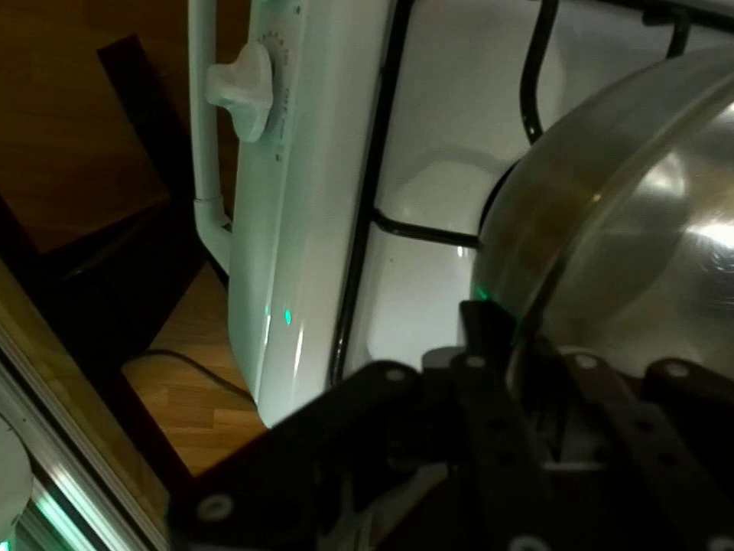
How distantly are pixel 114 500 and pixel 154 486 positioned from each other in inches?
1.64

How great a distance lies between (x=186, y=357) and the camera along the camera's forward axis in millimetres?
1273

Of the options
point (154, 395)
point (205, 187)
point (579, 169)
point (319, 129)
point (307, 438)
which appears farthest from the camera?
point (154, 395)

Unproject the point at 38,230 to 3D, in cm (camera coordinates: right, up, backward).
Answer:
(-63.3, 8.6, -110.9)

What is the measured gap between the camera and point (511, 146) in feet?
0.93

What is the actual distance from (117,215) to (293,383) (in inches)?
37.75

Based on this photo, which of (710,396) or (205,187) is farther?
(205,187)

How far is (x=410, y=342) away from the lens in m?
0.32

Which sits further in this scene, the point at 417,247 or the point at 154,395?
the point at 154,395

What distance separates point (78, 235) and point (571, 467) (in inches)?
47.10

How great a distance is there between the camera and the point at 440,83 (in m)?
0.27

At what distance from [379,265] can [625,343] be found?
0.13 meters

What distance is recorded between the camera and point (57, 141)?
1062 millimetres

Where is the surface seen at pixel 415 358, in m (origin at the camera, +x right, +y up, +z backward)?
(0.028, -0.047, -0.319)

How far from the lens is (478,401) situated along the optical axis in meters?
0.10

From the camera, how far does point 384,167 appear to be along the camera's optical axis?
260mm

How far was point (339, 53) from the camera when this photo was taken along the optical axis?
0.24 meters
